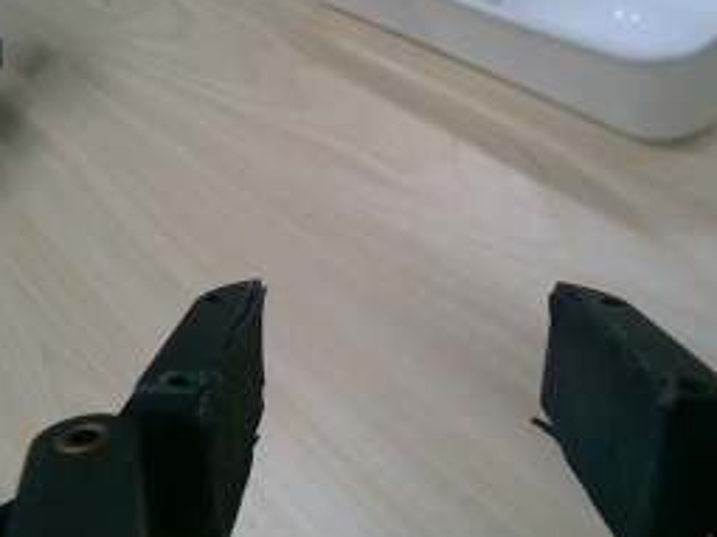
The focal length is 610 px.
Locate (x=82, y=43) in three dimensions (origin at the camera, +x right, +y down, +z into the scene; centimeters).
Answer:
(-18.5, -15.1, 40.8)

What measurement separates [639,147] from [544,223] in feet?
0.134

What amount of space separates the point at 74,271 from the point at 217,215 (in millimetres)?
88

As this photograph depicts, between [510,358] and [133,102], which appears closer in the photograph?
[510,358]

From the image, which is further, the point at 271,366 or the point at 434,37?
the point at 434,37

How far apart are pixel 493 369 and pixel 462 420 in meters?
0.019

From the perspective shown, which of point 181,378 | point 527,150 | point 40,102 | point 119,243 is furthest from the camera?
point 40,102

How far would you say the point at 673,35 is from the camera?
8.68 inches

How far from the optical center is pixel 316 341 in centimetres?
22.8

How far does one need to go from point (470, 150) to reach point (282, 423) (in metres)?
0.125

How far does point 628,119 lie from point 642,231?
0.038m

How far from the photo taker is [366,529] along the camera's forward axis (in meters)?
0.190

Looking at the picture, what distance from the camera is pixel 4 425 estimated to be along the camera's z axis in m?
0.278

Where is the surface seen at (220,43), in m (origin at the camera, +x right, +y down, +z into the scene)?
(-0.076, -0.125, 0.339)

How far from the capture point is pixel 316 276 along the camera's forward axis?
24.1cm

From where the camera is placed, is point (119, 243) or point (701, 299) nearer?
point (701, 299)

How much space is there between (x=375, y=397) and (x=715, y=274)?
111mm

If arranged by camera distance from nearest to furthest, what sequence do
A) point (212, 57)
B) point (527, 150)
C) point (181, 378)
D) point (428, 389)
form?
point (181, 378) → point (428, 389) → point (527, 150) → point (212, 57)

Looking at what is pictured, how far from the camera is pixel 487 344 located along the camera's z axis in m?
0.201

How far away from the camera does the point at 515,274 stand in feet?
0.681

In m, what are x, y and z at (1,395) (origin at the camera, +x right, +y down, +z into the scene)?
(-0.172, 0.061, 0.288)

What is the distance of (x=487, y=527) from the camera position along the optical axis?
176 millimetres

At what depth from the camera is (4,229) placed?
35.1cm
